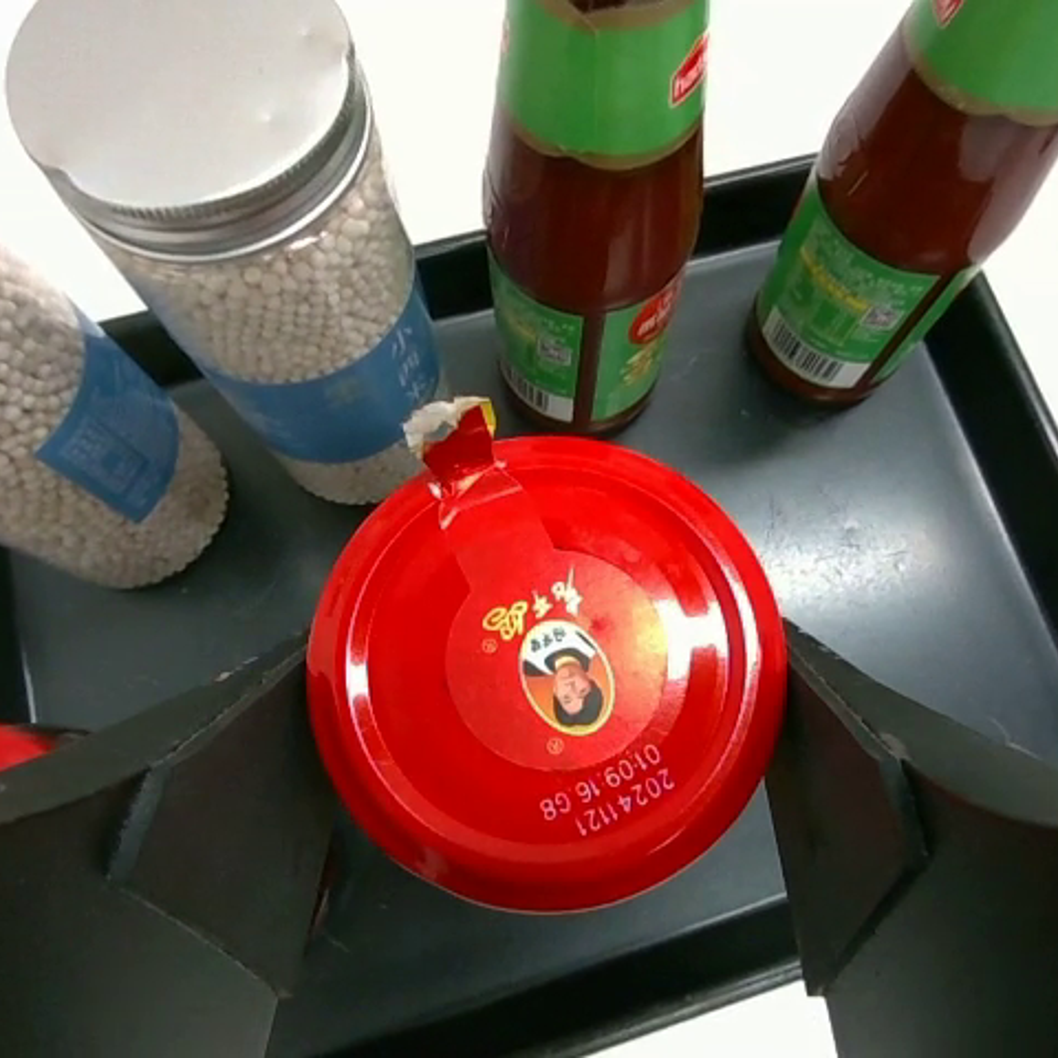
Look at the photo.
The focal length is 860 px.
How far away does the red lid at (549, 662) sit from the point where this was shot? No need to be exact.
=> Estimated at 12 centimetres.
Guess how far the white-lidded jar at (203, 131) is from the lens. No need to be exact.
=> Close to 14 centimetres.
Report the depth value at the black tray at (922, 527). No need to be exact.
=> Maybe 28 centimetres.
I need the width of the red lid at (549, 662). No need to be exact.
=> 7 centimetres, roughly.
